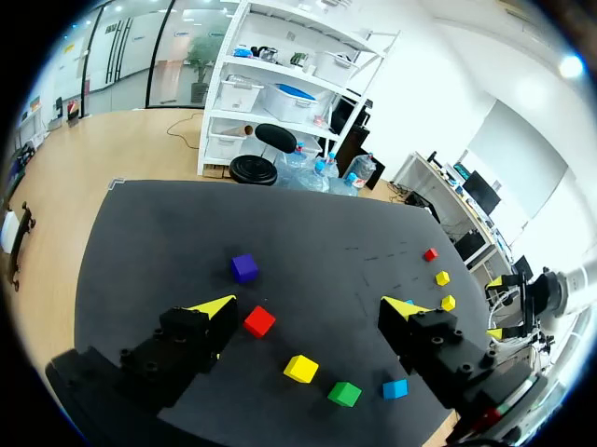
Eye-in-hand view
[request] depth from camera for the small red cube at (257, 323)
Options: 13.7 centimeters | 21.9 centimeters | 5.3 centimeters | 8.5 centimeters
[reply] 21.9 centimeters
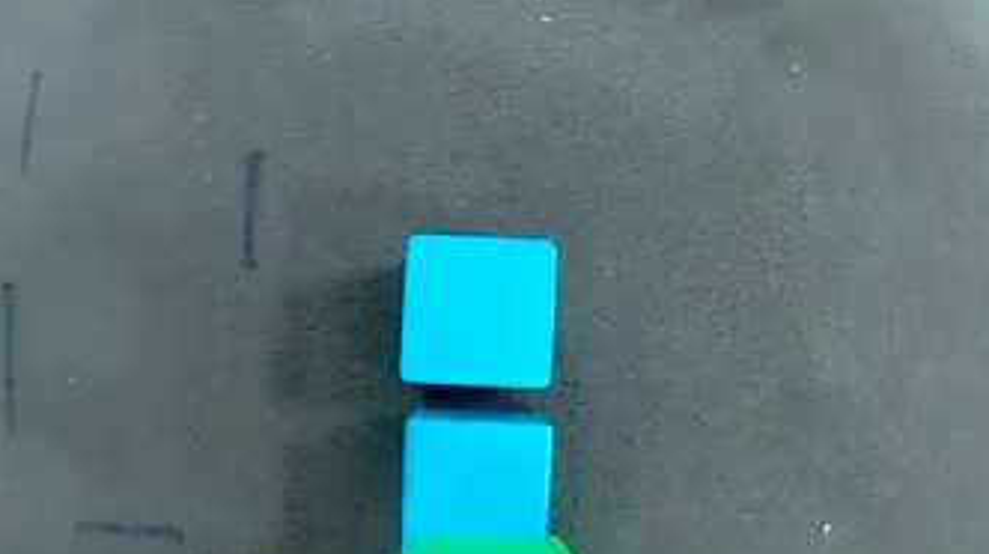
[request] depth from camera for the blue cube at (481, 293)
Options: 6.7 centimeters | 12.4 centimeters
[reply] 12.4 centimeters
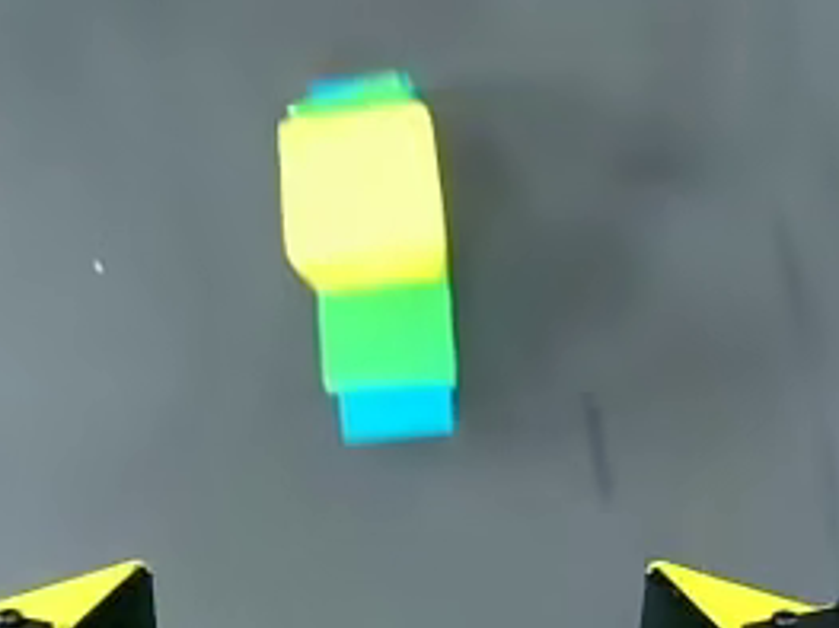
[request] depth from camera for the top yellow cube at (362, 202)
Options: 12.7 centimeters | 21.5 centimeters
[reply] 12.7 centimeters
